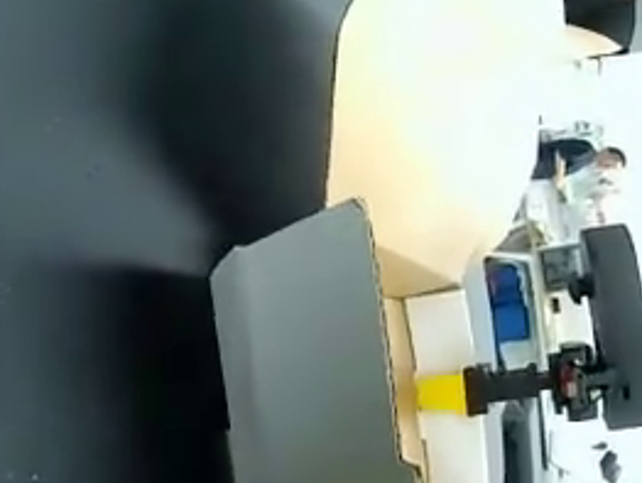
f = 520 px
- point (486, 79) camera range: 19 centimetres
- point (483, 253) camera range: 31 centimetres
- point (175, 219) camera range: 15 centimetres
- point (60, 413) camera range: 10 centimetres
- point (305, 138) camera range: 24 centimetres
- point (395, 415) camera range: 11 centimetres
